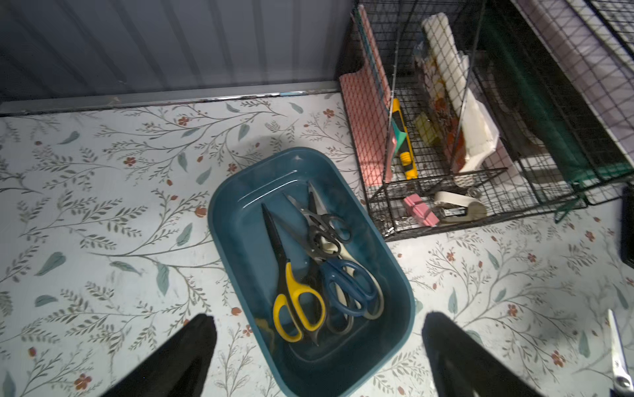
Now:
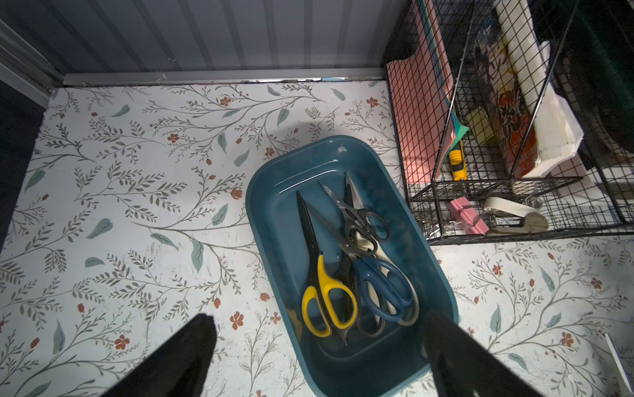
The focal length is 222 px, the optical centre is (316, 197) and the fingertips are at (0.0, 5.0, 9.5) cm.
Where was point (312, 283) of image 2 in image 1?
[281, 290]
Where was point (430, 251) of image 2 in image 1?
[387, 247]
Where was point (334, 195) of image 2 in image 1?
[298, 204]
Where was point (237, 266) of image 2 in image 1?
[205, 284]
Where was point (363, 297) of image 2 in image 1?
[330, 297]
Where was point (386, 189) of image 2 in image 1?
[344, 194]
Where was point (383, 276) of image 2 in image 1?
[348, 275]
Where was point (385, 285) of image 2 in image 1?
[350, 283]
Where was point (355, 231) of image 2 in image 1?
[320, 235]
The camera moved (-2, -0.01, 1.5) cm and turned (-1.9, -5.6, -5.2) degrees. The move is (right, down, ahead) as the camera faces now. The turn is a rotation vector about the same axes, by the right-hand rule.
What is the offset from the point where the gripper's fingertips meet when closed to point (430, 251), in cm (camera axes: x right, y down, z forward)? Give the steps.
Same point in image 1: (387, 247)
Lens distortion: small
Without the rotation = (387, 247) rotated by (1.9, 5.6, 5.2) degrees = (406, 248)
Disparity in x = 406 − 430 = -24 px
Pixels from centre = 406 − 316 = 90 px
Depth = (focal length × move right − pixels from centre × move ahead) ÷ disparity = (222 × (-2) − 90 × 1.5) ÷ (-24) = (-444 − 135) ÷ (-24) = -579 ÷ (-24) = 24.1 cm
Right of the camera ≈ 12.4 cm
Down from the camera ≈ 5.5 cm
Offset = (right, down, depth) − fingertips = (12.4, 5.5, 24.1) − (0.0, 5.0, 9.5) = (12.4, 0.5, 14.6) cm
Between the fingers? no
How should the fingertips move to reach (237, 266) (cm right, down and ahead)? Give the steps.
Same point in image 1: (205, 284)
Lens distortion: small, but non-square pixels can throw off triangulation
Depth ≈ 28.6 cm
Right of the camera ≈ -10.2 cm
Down from the camera ≈ 8.3 cm
Offset = (right, down, depth) − fingertips = (-10.2, 8.3, 28.6) − (0.0, 5.0, 9.5) = (-10.2, 3.3, 19.1) cm
Between the fingers? no
